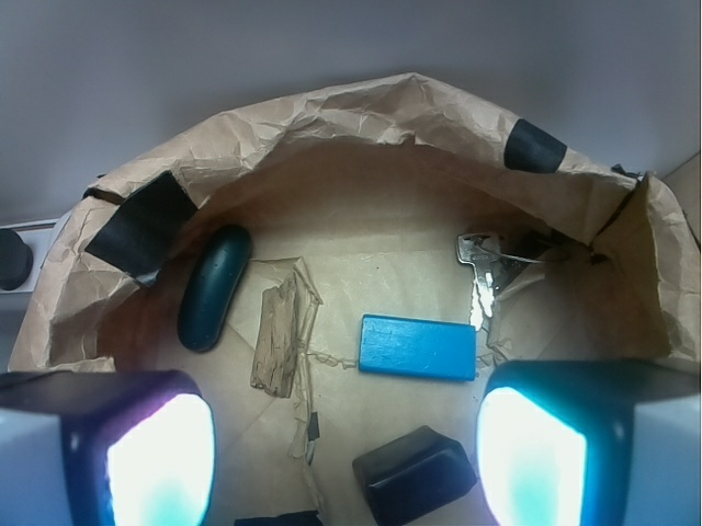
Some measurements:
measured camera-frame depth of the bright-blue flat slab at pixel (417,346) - 0.194 meters
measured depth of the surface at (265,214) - 0.215 meters
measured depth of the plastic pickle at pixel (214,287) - 0.201 meters
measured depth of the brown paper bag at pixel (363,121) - 0.147 meters
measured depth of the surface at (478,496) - 0.179 meters
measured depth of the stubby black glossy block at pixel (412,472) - 0.156 meters
